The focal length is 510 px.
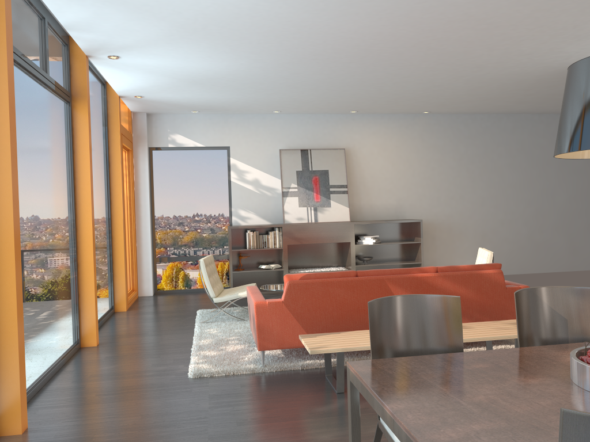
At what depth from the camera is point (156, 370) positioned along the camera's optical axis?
15.2 ft

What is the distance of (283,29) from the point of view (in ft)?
16.0

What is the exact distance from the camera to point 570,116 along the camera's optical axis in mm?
1922

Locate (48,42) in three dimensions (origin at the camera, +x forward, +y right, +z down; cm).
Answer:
(484, -233, -165)

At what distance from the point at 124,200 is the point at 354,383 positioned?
6828 millimetres

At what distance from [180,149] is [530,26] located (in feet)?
19.5

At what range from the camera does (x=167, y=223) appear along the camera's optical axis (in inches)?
355

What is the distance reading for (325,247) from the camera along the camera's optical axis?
8.73 metres

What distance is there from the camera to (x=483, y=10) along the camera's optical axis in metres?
4.56

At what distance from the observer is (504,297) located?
4.76 metres

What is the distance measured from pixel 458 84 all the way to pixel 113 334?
574 cm

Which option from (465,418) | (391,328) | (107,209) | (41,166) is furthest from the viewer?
(107,209)

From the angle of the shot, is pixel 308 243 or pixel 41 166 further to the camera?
pixel 308 243

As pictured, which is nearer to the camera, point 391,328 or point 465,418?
point 465,418

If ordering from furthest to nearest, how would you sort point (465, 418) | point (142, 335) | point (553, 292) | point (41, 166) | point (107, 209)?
point (107, 209), point (142, 335), point (41, 166), point (553, 292), point (465, 418)

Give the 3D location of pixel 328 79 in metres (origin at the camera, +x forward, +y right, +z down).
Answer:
(6.84, 0.45, -1.84)

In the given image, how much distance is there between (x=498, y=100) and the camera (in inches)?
339

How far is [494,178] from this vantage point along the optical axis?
391 inches

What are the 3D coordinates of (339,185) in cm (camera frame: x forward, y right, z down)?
(918, 80, -56)

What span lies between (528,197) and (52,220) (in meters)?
8.68

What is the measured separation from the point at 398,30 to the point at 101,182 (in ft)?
14.3

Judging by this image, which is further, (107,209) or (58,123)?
(107,209)

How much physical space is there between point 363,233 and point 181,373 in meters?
5.46
